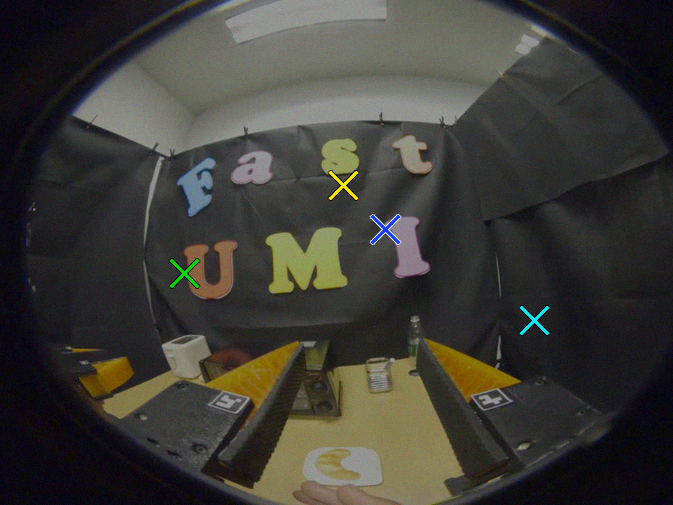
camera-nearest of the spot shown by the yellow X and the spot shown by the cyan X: spot shown by the cyan X
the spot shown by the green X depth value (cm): 97.0
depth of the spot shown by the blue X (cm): 101.9
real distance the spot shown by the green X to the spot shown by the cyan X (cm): 165.5
